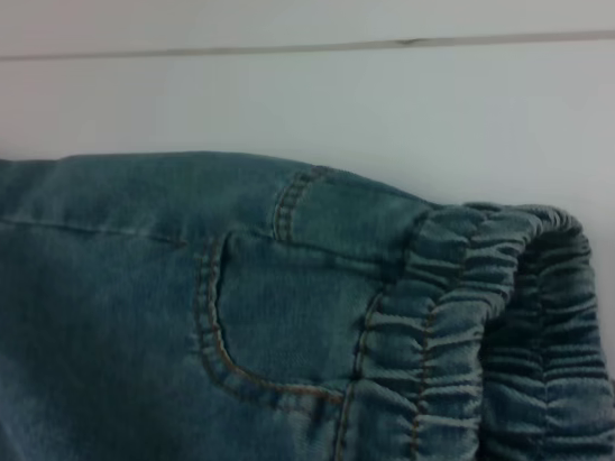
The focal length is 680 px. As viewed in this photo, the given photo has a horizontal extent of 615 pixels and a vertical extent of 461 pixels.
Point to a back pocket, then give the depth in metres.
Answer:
[278, 311], 0.259 metres

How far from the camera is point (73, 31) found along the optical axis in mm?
430

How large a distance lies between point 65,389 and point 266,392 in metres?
0.085

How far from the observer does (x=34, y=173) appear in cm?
35.0

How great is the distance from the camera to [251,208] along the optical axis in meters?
0.282

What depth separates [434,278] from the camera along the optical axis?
23.6 cm

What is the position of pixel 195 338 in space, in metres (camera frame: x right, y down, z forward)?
(-0.044, 0.042, 0.269)

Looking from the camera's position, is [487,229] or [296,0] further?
[296,0]

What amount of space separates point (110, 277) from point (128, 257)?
1.1cm

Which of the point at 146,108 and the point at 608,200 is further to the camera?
the point at 146,108

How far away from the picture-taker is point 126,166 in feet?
1.066

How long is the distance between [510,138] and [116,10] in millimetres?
268

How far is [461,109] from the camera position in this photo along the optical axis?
293 mm

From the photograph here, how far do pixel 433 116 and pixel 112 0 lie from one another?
243mm

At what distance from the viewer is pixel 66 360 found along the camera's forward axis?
0.282 metres

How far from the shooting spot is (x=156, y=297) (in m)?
0.284

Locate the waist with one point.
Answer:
(478, 334)

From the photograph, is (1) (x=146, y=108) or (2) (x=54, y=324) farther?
(1) (x=146, y=108)

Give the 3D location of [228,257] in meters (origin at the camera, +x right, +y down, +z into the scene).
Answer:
(-0.032, 0.011, 0.278)
